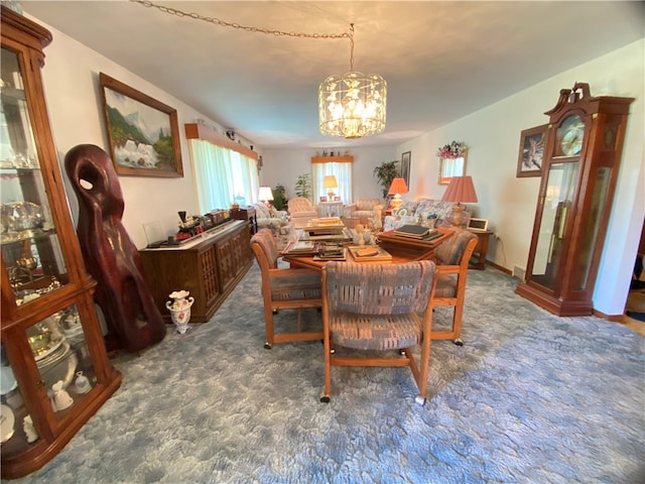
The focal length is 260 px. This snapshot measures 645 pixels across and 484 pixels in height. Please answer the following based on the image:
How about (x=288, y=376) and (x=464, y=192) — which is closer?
(x=288, y=376)

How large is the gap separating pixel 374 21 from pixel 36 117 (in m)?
1.92

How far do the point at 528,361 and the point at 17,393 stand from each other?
9.68ft

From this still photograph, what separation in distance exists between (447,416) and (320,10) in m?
2.43

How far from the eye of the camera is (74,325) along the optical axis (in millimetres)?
1475

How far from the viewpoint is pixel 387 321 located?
4.94ft

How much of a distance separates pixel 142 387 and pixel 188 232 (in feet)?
4.92

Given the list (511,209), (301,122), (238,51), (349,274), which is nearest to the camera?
(349,274)

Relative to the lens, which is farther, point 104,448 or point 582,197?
point 582,197

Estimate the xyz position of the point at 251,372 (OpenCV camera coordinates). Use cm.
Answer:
(-49, 90, 179)

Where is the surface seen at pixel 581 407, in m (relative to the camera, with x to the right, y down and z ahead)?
(1.44, 0.92, 1.45)

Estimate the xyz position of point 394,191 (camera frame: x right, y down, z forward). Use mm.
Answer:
(1738, -1228, 6273)

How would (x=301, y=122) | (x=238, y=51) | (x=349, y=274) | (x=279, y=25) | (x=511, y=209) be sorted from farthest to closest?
(x=301, y=122) → (x=511, y=209) → (x=238, y=51) → (x=279, y=25) → (x=349, y=274)

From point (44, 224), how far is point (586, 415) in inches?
120

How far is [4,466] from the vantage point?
1131mm

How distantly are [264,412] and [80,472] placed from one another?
0.83 m

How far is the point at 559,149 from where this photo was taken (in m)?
2.46

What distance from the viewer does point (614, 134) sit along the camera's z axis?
84.1 inches

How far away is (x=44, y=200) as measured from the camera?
1318 millimetres

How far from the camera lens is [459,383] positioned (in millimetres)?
1646

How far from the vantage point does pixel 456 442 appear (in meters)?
1.28

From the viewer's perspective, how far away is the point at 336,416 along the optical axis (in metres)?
1.43
